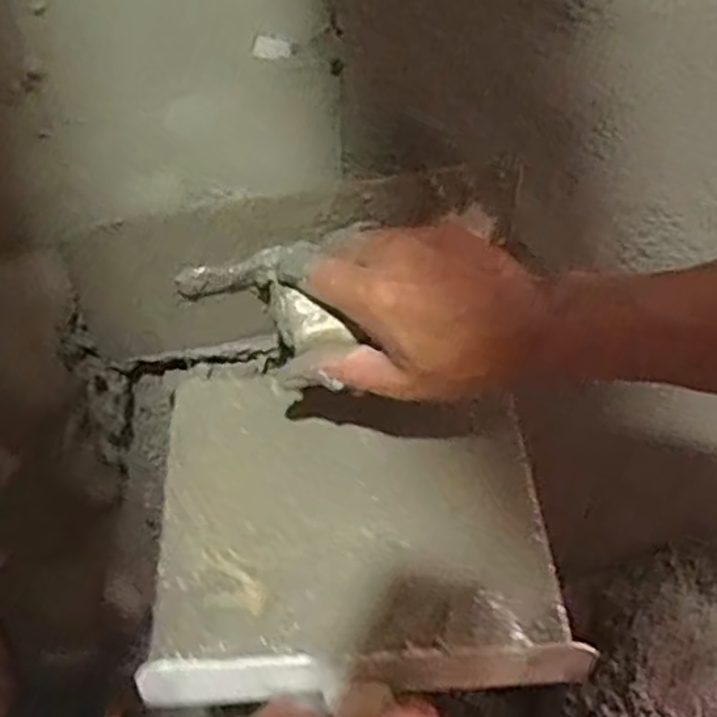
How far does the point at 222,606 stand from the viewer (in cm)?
42.1

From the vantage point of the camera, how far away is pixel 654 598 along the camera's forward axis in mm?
733

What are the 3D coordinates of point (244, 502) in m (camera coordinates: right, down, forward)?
(-0.065, 0.083, 0.465)

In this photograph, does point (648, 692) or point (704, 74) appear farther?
point (648, 692)

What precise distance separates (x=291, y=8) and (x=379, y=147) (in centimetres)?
9.3

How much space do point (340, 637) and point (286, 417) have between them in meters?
0.15

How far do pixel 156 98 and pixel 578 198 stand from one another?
0.911 ft

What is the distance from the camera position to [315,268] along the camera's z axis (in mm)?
433

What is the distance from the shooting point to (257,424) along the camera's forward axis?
1.659 feet

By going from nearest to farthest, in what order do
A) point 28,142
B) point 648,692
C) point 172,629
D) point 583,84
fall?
point 172,629, point 28,142, point 583,84, point 648,692

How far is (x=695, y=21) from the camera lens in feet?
1.63

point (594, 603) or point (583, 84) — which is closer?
point (583, 84)

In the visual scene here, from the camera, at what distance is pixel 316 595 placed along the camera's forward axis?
43.0cm

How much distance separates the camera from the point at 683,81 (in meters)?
0.52

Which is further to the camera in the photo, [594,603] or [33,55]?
[594,603]

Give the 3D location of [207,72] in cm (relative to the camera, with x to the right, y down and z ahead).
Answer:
(-8.5, -16.1, 45.7)

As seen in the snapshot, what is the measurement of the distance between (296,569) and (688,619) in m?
0.46

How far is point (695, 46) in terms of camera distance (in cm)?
50.6

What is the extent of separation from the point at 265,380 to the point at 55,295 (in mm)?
140

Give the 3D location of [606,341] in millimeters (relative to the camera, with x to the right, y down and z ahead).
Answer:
(117, -8, 386)

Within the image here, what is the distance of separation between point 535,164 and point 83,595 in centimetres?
48.3

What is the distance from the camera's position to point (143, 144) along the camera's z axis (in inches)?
18.24

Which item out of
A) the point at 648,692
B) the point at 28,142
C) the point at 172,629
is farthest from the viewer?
the point at 648,692
